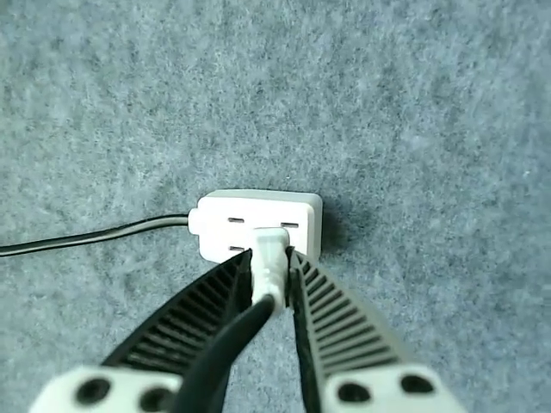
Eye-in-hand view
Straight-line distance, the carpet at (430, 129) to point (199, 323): 11.3 cm.
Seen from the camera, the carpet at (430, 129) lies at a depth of 15.2 cm.
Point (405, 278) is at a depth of 16.7 cm.
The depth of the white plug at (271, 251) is 13.0 cm.
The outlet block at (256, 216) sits 15.1 cm from the camera.
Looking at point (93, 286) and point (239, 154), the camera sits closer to point (239, 154).
